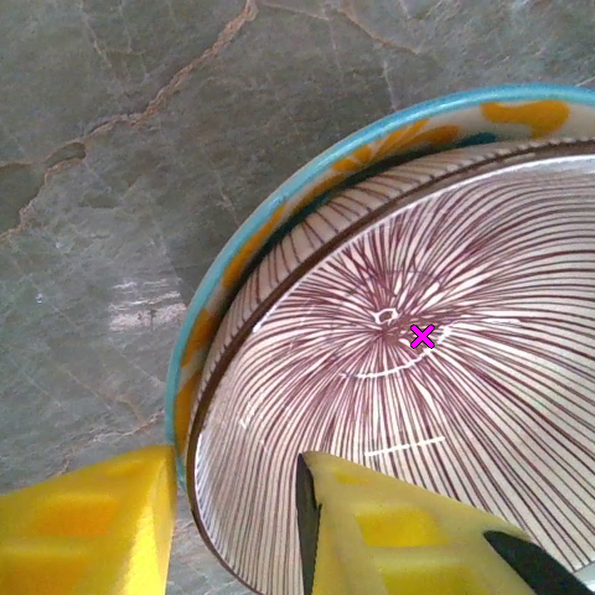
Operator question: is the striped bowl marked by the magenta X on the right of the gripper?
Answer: Yes
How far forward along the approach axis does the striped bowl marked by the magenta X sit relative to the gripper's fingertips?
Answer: 0.043 meters
